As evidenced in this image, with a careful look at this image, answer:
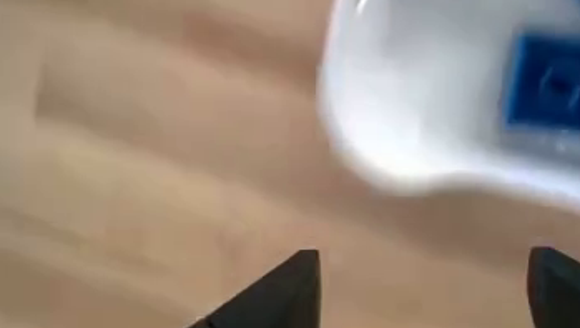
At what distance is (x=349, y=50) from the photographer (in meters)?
0.202

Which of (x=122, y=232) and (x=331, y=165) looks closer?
(x=331, y=165)

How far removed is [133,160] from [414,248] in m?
0.117

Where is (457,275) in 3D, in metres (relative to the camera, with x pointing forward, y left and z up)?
(0.208, -0.067, -0.045)

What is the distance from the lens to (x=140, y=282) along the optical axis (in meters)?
0.236

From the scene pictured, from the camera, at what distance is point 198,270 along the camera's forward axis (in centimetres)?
23.0

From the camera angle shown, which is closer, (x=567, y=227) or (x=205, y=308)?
(x=567, y=227)

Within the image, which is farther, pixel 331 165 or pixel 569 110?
pixel 331 165

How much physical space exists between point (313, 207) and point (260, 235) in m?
0.025

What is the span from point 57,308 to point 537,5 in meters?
0.230

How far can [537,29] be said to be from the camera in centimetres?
18.7

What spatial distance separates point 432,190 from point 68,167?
146mm

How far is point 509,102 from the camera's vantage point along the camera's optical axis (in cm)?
17.0

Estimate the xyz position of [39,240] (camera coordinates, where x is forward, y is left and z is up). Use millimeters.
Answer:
(242, 102, -32)

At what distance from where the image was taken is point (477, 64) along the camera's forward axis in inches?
7.61

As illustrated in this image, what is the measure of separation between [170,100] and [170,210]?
4.4 cm

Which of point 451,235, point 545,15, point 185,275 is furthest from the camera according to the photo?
point 185,275

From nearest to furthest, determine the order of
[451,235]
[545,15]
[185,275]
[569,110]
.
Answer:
1. [569,110]
2. [545,15]
3. [451,235]
4. [185,275]

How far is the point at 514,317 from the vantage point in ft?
0.675

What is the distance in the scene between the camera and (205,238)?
22.7 centimetres

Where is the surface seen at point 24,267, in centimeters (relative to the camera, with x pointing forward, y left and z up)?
(24.5, 11.0, -4.4)

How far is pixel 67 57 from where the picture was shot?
0.225 meters

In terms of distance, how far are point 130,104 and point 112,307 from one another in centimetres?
8.6
